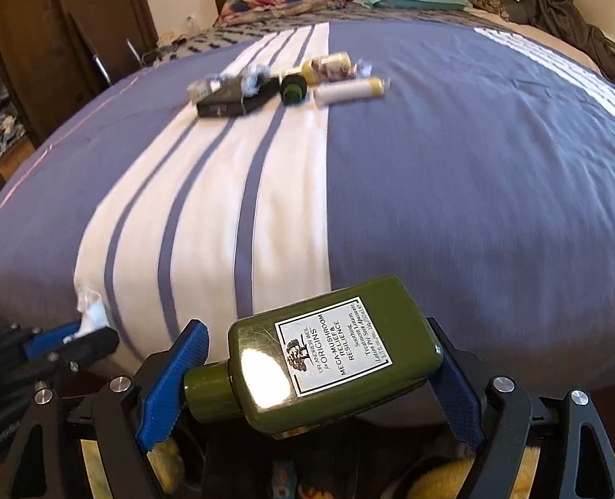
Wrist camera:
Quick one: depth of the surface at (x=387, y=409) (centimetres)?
roughly 17.9 centimetres
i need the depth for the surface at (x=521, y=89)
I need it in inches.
roughly 10.7 inches
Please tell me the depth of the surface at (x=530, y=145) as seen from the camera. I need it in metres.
roughly 0.171 metres
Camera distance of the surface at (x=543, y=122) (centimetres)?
roughly 19.2 centimetres
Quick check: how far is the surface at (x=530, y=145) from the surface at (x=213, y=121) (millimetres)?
roughly 298 millimetres
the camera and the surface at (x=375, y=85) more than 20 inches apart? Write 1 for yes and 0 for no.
0
